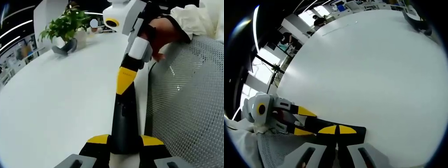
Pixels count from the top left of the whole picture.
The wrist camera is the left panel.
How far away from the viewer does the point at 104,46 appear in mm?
550

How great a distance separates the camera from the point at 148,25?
115 mm

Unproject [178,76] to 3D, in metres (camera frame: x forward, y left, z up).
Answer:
(0.138, -0.121, 0.016)

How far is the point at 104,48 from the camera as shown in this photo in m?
0.49

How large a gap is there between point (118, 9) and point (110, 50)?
0.34 meters

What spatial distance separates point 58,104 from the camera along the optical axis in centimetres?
18.2

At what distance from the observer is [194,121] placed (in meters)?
0.08

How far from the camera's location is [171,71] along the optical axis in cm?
16.3

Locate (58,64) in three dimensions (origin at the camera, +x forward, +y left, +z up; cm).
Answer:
(39.2, 25.9, 9.5)

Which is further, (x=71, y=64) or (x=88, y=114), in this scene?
(x=71, y=64)

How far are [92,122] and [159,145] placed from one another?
107mm

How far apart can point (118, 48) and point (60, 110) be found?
1.330 feet

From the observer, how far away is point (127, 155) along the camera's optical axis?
0.09 m

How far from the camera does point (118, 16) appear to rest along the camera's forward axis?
0.12 meters

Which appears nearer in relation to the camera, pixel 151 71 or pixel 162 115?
pixel 162 115

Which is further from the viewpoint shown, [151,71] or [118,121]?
[151,71]

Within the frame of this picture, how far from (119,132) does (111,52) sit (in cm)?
37.4

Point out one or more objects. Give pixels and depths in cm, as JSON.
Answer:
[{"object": "white table", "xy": [55, 107], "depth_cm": 17.5}, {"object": "remote", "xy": [124, 120], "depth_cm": 12.1}, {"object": "potted plant", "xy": [66, 26], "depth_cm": 44.9}]
